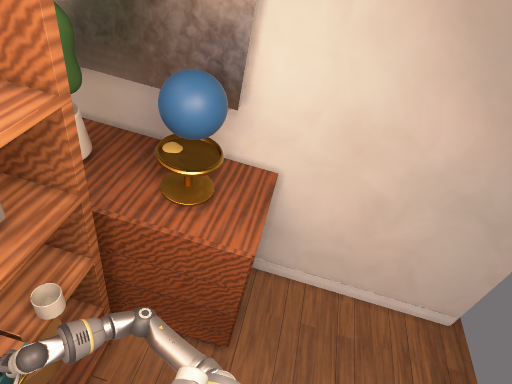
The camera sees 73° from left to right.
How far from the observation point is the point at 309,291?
8.600ft

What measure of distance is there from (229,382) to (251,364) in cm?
130.7

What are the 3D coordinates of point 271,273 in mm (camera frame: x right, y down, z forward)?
(120, 633, 2680)

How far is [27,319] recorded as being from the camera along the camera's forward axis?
1277mm

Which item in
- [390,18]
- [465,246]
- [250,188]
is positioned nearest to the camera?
[390,18]

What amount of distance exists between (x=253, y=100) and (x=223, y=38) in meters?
0.35

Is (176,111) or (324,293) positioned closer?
(176,111)

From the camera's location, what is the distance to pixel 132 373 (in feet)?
6.51

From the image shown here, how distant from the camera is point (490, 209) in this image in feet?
6.31

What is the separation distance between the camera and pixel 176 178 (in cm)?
181.2

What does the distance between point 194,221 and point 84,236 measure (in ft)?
1.56

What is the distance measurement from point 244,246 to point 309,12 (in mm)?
1078

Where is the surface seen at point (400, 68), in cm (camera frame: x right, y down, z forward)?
(65.5, -56.0, 156.6)

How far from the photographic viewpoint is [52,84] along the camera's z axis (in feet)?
3.23

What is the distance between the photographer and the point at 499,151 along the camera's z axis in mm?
1707

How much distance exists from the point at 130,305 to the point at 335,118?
1603 mm

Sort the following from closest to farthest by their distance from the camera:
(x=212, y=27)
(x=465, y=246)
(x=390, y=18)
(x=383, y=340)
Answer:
(x=390, y=18) < (x=212, y=27) < (x=465, y=246) < (x=383, y=340)

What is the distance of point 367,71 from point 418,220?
983mm

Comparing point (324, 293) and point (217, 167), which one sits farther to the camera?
point (324, 293)

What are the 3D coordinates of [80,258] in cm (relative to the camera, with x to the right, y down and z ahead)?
(-76.5, 29.0, 150.4)

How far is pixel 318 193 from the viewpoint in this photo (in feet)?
6.92

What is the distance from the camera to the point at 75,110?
5.759 ft
